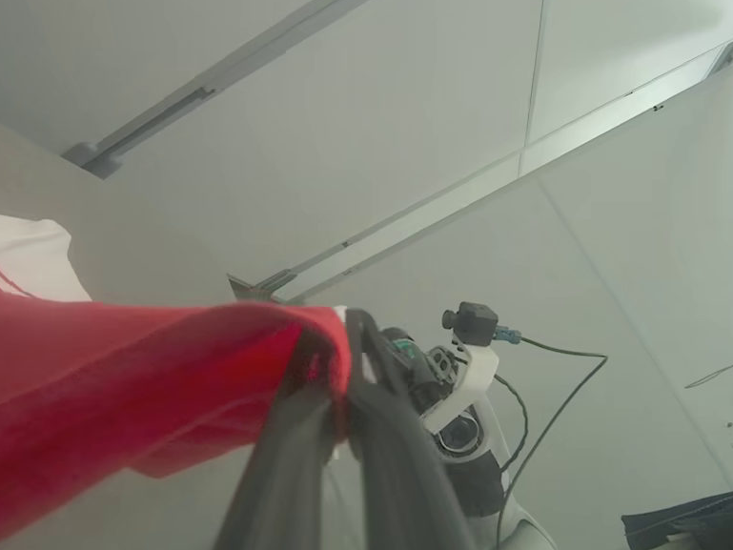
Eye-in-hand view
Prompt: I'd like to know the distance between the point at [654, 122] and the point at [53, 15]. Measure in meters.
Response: 1.56 metres

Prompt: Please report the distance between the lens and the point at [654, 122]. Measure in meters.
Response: 1.47 metres

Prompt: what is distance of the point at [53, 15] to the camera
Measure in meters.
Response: 0.66 metres

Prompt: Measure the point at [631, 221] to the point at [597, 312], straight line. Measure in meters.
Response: 0.30 metres

